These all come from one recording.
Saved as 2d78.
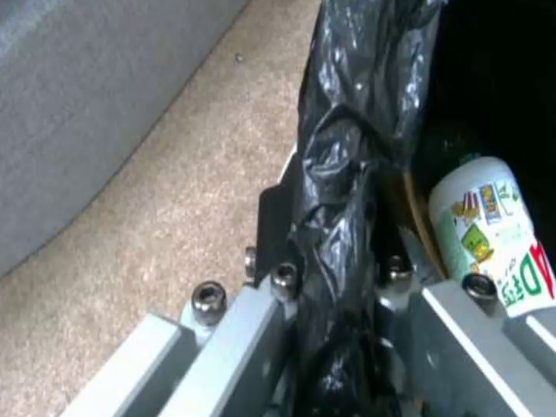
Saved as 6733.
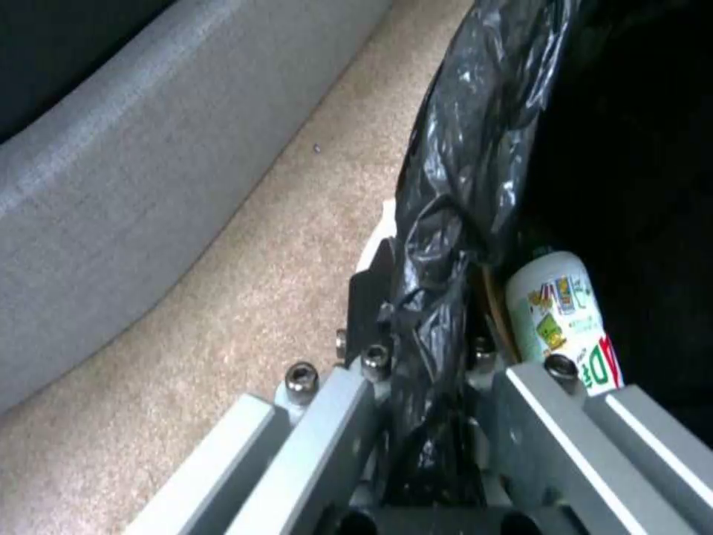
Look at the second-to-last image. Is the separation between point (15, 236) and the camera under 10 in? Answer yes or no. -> No.
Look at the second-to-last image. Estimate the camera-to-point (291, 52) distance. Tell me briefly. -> In camera coordinates, point (291, 52) has a depth of 18.9 in.
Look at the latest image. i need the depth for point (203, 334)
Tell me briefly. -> In camera coordinates, point (203, 334) has a depth of 16.1 in.
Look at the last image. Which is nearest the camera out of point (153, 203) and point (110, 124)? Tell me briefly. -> Looking at point (153, 203) and point (110, 124), the camera sits closer to point (110, 124).
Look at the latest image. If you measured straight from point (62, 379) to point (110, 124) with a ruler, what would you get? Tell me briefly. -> The vector from point (62, 379) to point (110, 124) has a length of 10.0 in.
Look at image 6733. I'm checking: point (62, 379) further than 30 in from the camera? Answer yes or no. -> No.
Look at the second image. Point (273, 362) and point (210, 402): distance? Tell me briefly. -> distance from point (273, 362) to point (210, 402) is roughly 3.1 in
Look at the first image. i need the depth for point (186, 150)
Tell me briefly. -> The z-distance from the camera to point (186, 150) is 17.4 in.
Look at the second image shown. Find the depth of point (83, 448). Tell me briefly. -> Looking through the camera, point (83, 448) is about 15.2 in away.
